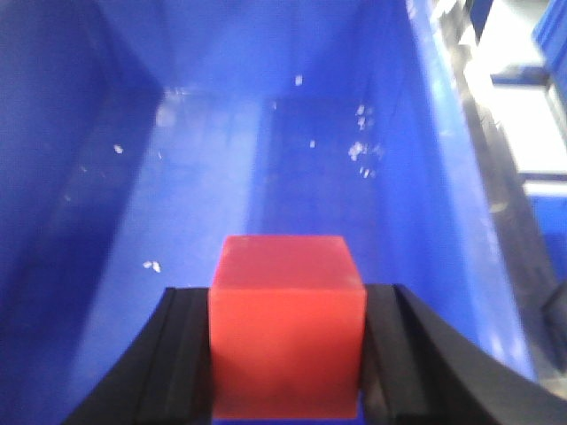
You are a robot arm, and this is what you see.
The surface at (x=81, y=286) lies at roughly 37 cm from the camera.
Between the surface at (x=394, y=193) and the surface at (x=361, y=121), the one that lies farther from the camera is the surface at (x=361, y=121).
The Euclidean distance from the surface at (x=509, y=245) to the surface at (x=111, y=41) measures 45 cm.
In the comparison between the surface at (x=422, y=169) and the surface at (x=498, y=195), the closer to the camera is the surface at (x=422, y=169).
